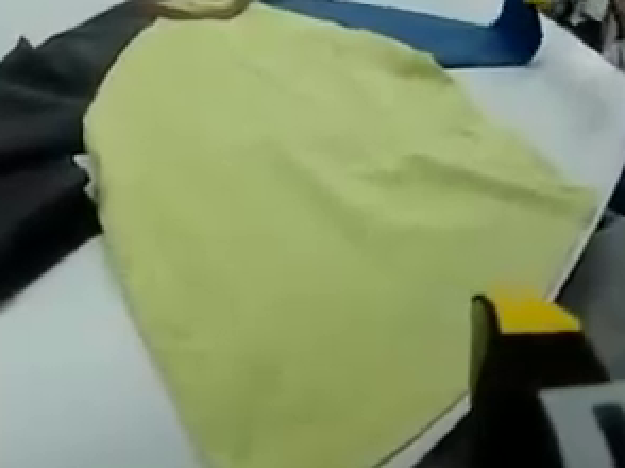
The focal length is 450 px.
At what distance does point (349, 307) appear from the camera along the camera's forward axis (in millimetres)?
251

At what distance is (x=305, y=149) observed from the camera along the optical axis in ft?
1.04

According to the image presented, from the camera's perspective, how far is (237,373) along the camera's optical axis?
0.21 m

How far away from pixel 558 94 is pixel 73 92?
54.9 centimetres

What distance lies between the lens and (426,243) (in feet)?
0.96

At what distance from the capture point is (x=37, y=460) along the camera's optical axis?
156mm

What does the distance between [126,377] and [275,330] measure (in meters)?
0.08

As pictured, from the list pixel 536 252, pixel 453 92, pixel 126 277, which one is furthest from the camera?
pixel 453 92

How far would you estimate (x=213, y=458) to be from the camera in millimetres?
185

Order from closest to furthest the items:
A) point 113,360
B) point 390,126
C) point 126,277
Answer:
point 113,360 → point 126,277 → point 390,126

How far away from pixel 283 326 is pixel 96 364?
3.75 inches

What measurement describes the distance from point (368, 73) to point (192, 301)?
27.8 centimetres

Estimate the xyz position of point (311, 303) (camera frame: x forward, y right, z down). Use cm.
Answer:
(24.6, 0.0, 3.8)

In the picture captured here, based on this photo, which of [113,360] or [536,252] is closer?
[113,360]

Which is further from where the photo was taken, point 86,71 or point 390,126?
point 390,126

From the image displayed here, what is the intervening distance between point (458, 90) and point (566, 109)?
179 millimetres

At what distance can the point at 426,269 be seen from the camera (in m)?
0.28

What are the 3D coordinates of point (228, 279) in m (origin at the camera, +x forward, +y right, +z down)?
(0.240, -0.044, 0.025)

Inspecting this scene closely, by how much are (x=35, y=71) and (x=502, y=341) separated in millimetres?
353

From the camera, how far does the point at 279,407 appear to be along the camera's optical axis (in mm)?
208

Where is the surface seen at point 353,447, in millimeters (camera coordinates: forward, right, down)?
(204, 25, 106)

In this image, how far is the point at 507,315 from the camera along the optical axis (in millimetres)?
102
